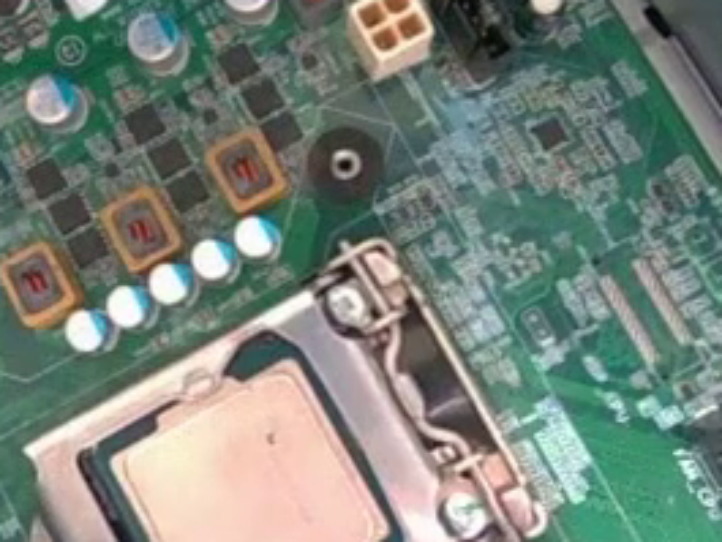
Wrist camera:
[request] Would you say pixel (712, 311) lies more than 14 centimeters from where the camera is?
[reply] Yep.
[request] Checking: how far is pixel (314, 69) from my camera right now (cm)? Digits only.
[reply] 17.4
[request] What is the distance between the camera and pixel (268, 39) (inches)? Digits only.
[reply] 6.9
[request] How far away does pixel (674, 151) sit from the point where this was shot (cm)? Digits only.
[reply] 17.6
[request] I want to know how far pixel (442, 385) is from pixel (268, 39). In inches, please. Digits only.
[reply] 2.4
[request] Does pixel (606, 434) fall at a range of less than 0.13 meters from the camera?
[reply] Nope.
